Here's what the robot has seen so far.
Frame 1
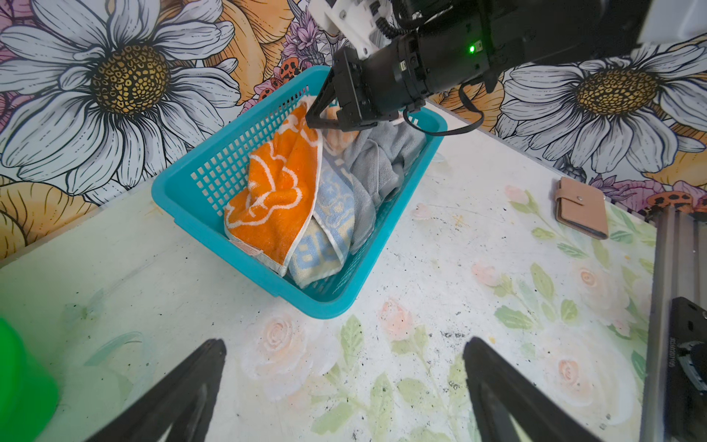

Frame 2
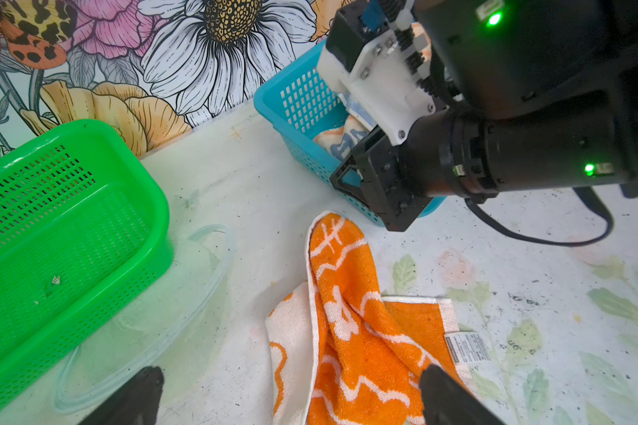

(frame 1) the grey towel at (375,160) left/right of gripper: Right
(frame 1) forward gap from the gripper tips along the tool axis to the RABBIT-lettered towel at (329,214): 236 millimeters
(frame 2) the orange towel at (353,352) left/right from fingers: 60 millimeters right
